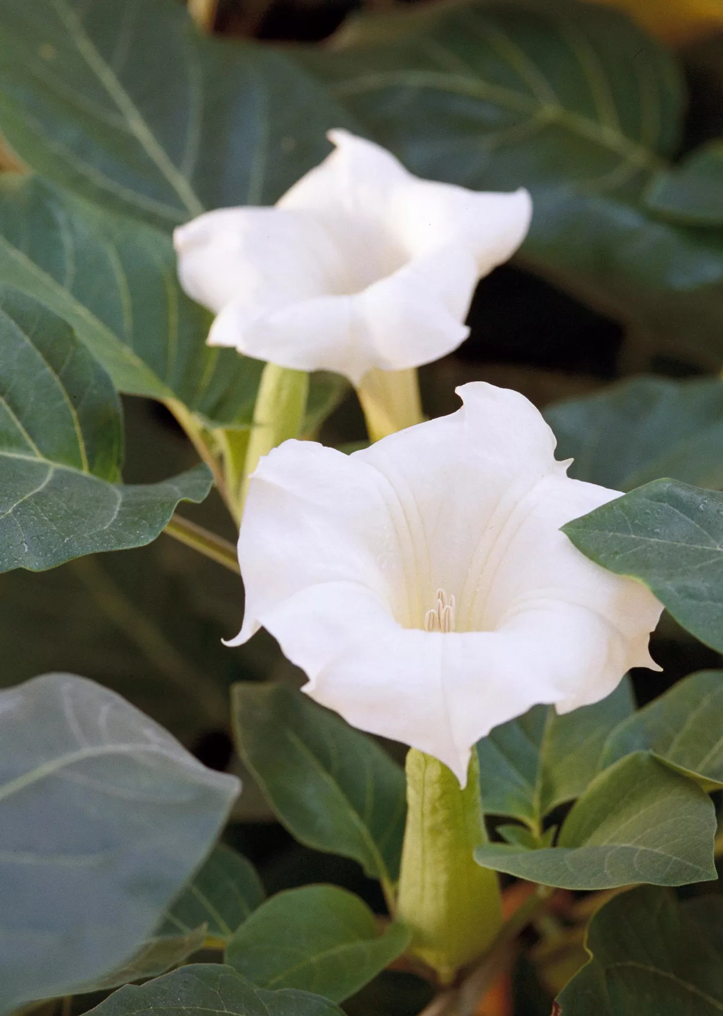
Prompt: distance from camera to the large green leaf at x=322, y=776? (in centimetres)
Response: 40.4 centimetres

